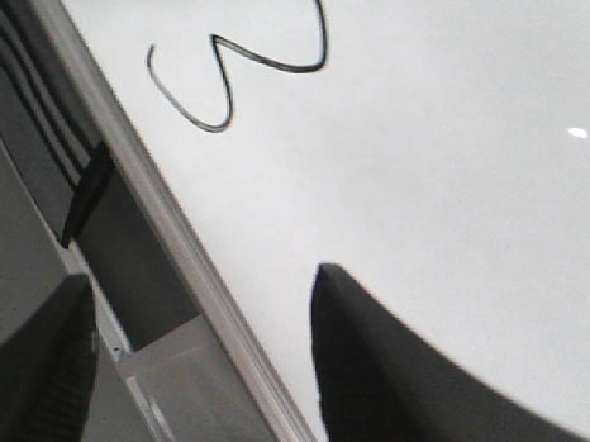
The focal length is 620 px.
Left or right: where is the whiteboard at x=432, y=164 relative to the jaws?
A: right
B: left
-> A
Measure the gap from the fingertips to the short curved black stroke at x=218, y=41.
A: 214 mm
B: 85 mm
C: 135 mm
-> A
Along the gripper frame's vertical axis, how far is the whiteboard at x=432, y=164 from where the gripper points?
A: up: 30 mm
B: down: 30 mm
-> B
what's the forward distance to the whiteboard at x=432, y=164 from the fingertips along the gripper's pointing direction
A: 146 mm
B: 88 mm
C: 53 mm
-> A
